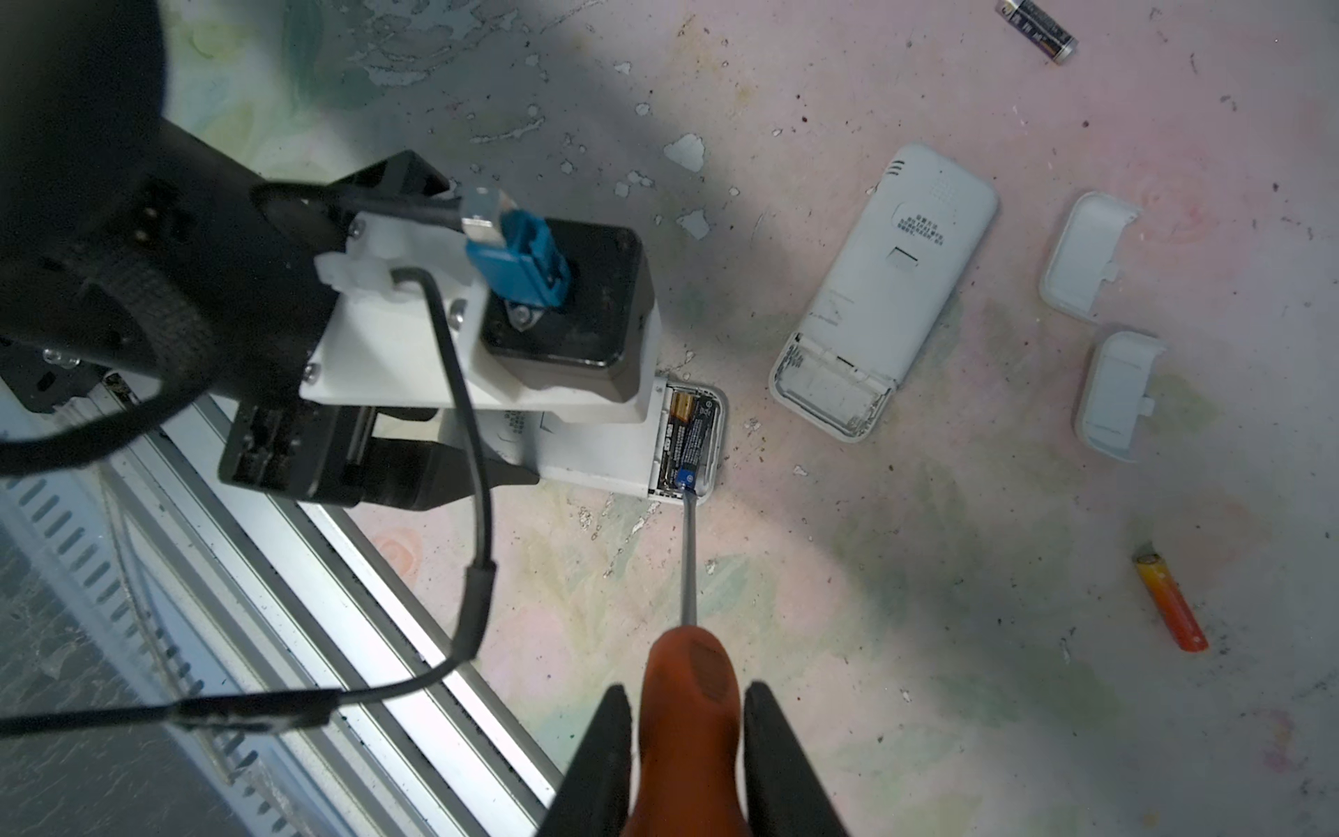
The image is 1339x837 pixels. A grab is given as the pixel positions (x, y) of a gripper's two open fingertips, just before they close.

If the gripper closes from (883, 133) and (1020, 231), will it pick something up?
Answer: No

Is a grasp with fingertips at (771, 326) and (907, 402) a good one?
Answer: Yes

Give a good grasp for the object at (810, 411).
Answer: [[809, 257], [946, 338]]

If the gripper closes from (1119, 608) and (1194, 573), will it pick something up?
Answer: Yes

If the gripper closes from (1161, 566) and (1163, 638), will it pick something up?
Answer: No

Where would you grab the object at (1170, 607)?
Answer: [[1130, 615], [1194, 589]]

